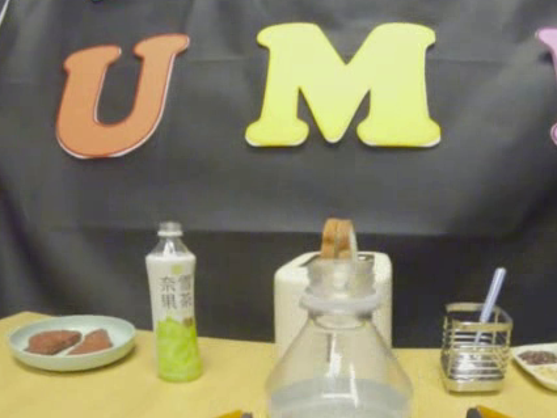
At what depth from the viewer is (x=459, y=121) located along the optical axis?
687 millimetres

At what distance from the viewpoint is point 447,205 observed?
675mm

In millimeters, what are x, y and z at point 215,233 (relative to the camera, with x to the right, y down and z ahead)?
(-113, 49, 749)

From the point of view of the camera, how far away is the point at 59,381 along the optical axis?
0.450 m

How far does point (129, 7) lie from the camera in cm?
84.7

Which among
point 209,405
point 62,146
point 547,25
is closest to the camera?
point 209,405

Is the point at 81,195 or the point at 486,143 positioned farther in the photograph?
the point at 81,195

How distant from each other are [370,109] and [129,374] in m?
0.621

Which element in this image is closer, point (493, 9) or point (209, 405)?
point (209, 405)

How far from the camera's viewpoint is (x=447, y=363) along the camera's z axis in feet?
1.473

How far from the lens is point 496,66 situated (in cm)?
67.9

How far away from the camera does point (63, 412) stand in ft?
1.211

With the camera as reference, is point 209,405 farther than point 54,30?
No

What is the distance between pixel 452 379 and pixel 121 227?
2.127ft

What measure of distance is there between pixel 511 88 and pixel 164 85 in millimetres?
664

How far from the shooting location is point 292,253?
2.365 feet

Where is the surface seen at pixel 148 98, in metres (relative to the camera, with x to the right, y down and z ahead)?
(-0.270, -0.256, 0.802)

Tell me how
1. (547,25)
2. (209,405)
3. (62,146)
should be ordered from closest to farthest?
(209,405), (547,25), (62,146)

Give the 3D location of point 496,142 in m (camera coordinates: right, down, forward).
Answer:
(0.372, -0.144, 0.662)

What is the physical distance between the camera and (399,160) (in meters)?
0.703

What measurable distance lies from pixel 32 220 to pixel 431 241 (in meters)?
0.817

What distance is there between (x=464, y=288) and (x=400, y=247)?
0.464 feet

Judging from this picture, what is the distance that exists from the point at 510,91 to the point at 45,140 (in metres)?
0.956
